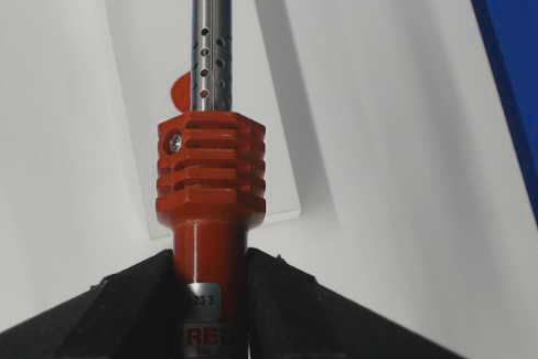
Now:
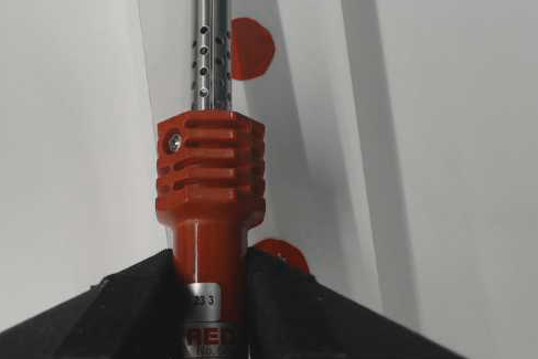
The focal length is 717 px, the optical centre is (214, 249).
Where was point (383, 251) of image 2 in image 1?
[287, 95]
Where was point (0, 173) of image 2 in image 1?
[1, 66]
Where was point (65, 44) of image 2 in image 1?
out of view
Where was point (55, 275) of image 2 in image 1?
[45, 134]
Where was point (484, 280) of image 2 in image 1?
[365, 109]
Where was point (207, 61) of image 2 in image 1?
moved
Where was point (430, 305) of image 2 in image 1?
[326, 131]
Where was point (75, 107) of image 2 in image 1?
[54, 15]
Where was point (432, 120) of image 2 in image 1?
[317, 1]
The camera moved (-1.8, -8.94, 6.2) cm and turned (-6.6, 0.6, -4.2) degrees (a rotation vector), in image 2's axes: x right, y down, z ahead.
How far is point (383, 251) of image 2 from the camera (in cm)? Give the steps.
In image 1: (287, 95)
Lens distortion: small
Without the rotation = (287, 95) rotated by (6.6, -0.6, 4.2) degrees = (296, 12)
Disparity in y = 12 - 251 = -239 px
Pixels from centre = 12 - 249 = -237 px
Depth = (focal length * move down - pixels from centre * move ahead) / disparity = (717 * (-8.94) - (-237) * 6.2) / (-239) = (-6409.98 - (-1469.4)) / (-239) = -4940.58 / (-239) = 20.7 cm
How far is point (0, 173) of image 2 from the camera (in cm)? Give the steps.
In image 1: (1, 66)
Lens distortion: small
Without the rotation = (1, 66) rotated by (6.6, -0.6, 4.2) degrees = (2, -42)
Disparity in y = -42 - 173 = -215 px
Pixels from centre = -42 - 249 = -291 px
Depth = (focal length * move down - pixels from centre * move ahead) / disparity = (717 * (-8.94) - (-291) * 6.2) / (-215) = (-6409.98 - (-1804.2)) / (-215) = -4605.78 / (-215) = 21.4 cm
